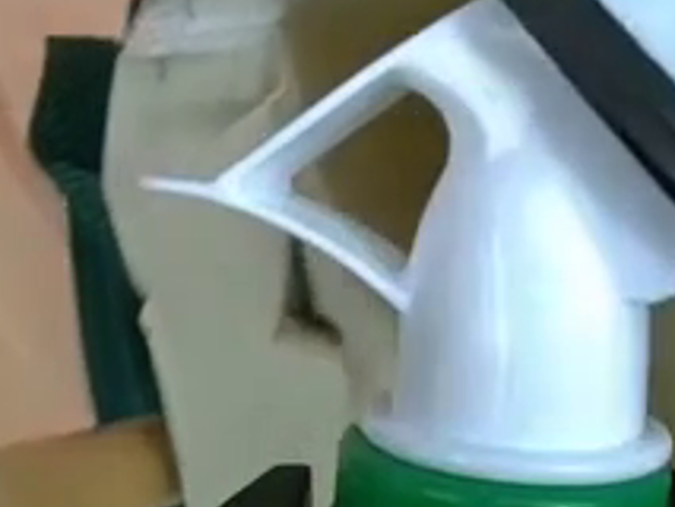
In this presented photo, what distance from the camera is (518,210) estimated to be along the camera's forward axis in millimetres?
85

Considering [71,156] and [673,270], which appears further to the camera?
[71,156]

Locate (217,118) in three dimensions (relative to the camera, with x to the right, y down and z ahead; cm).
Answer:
(-1.6, -1.8, 14.0)

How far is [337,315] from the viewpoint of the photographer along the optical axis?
0.522 ft

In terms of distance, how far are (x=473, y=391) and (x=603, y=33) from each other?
31 mm

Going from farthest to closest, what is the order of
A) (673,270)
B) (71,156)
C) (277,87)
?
1. (71,156)
2. (277,87)
3. (673,270)

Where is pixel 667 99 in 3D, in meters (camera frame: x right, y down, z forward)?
(0.027, -0.012, 0.082)

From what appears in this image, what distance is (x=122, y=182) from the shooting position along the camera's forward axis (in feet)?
0.495

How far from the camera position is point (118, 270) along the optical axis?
158 millimetres

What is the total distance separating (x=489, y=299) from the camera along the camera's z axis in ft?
0.279

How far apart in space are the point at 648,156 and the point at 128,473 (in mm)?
110

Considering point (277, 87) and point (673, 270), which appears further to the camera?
point (277, 87)

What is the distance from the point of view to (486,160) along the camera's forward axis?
0.282ft

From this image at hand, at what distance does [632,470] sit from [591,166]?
0.084ft

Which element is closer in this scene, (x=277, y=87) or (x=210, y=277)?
(x=277, y=87)

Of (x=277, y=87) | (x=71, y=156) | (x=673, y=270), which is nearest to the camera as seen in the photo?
(x=673, y=270)

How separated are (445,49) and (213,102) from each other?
5.7cm

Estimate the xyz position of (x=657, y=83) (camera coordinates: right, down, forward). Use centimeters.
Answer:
(2.6, -1.4, 8.3)

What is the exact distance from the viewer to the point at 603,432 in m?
0.084

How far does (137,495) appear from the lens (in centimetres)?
16.6

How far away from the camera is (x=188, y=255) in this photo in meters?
0.155

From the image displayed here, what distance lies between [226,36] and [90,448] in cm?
7.0
